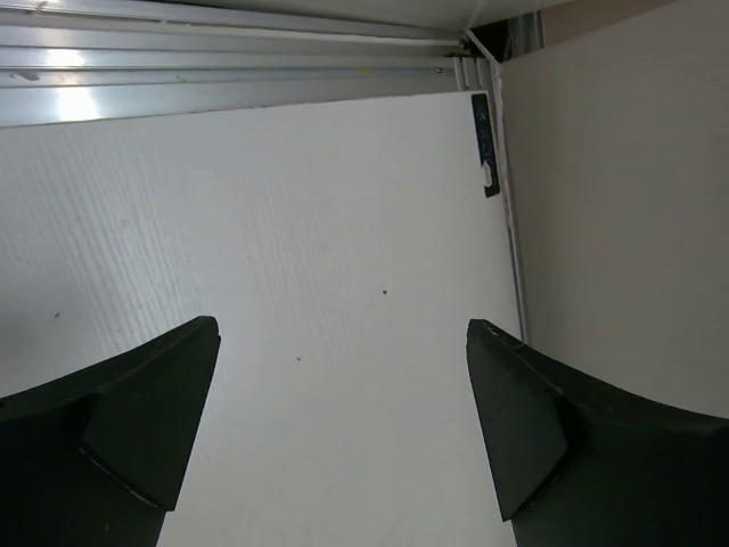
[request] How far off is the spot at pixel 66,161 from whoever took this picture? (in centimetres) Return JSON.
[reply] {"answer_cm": 21.9}
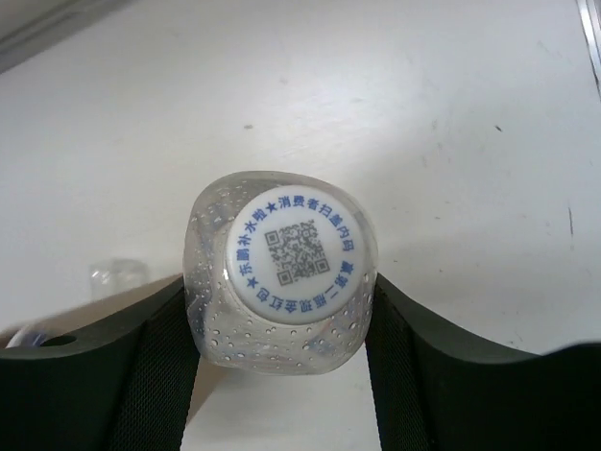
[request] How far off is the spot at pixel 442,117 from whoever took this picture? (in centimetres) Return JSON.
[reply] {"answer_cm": 44.6}
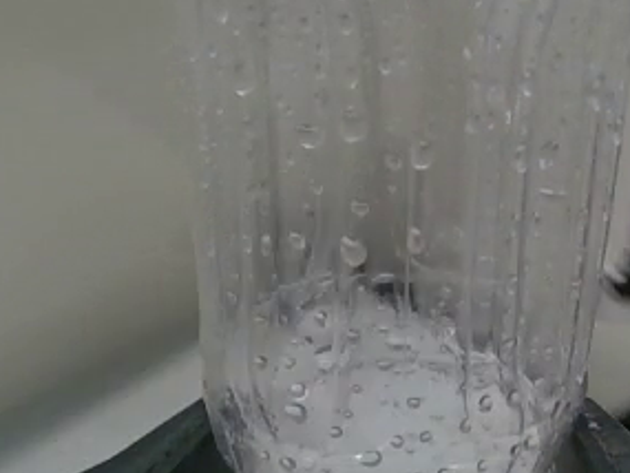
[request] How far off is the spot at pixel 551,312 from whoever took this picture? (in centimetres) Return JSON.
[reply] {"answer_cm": 13.1}
